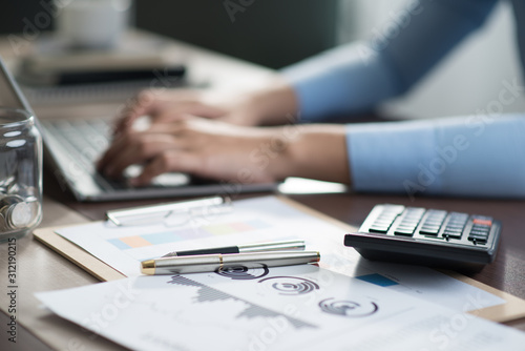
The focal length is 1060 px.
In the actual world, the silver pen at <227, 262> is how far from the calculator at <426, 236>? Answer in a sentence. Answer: The distance of the silver pen at <227, 262> from the calculator at <426, 236> is about 150 mm.
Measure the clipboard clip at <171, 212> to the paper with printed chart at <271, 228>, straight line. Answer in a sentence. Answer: The vector from the clipboard clip at <171, 212> to the paper with printed chart at <271, 228> has a length of 91 mm.
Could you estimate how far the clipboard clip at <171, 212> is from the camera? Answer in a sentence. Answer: The distance from the camera to the clipboard clip at <171, 212> is 900 mm.
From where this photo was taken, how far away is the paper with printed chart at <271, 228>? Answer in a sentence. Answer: In camera coordinates, the paper with printed chart at <271, 228> has a depth of 866 mm.
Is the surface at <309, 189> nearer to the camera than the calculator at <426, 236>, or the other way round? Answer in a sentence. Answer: Comparing how far the calculator at <426, 236> and the surface at <309, 189> are from the camera, the nearer is the calculator at <426, 236>.
